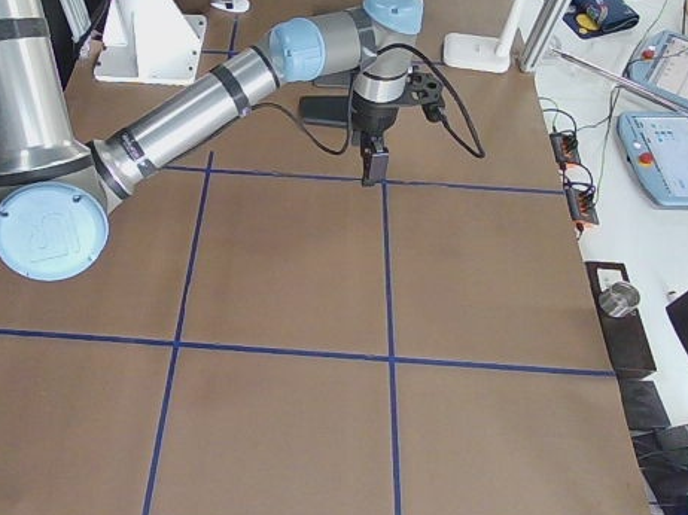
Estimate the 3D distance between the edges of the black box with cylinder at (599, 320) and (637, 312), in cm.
9.3
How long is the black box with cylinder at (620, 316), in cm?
22.2
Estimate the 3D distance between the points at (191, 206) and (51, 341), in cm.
38.2
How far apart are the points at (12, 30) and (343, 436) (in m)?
0.787
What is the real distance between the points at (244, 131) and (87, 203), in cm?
75.2
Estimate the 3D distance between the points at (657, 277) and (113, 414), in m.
1.170
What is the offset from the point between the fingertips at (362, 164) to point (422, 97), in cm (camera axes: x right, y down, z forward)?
6.8, -9.2, -13.0
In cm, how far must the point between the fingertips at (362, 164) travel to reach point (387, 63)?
24.6
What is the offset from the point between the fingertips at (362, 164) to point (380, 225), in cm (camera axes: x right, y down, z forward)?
7.2, 11.8, 23.1
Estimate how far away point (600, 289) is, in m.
1.098
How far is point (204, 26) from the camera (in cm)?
153.5
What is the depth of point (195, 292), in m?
1.084
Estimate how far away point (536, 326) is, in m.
1.043
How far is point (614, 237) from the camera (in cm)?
127.8
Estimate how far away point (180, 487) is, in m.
0.890
